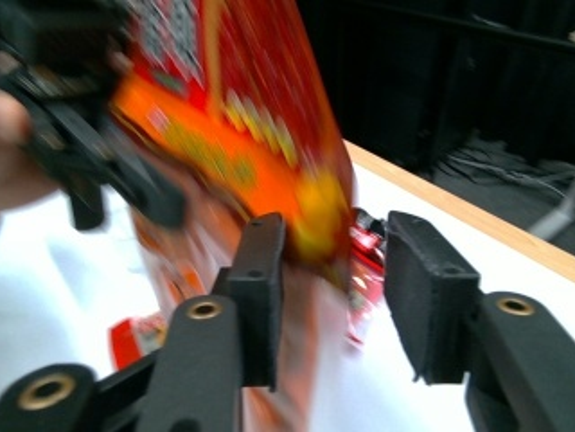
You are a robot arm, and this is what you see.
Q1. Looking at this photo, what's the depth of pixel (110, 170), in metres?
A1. I'd say 0.182 m.

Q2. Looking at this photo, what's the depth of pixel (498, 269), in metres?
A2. It's roughly 0.421 m from the lens.

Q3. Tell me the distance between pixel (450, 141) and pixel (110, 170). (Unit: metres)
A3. approx 1.992 m

